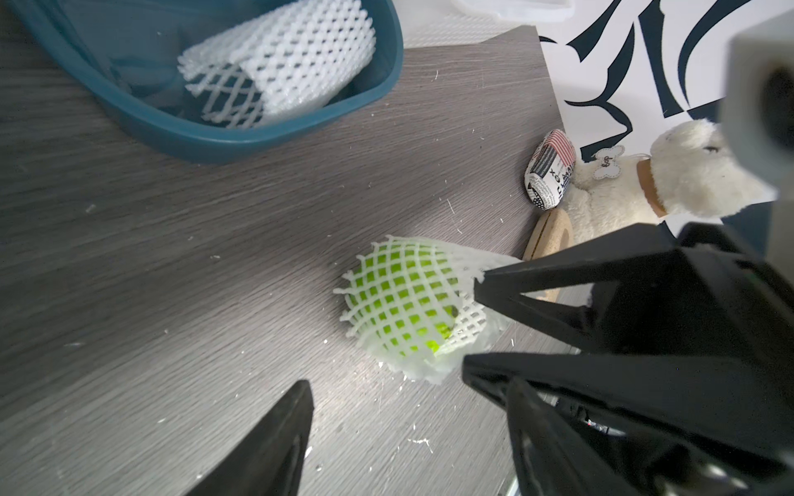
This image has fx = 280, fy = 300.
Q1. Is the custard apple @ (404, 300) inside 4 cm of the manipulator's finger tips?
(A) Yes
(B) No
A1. (B) No

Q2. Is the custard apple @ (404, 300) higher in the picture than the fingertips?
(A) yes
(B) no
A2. (A) yes

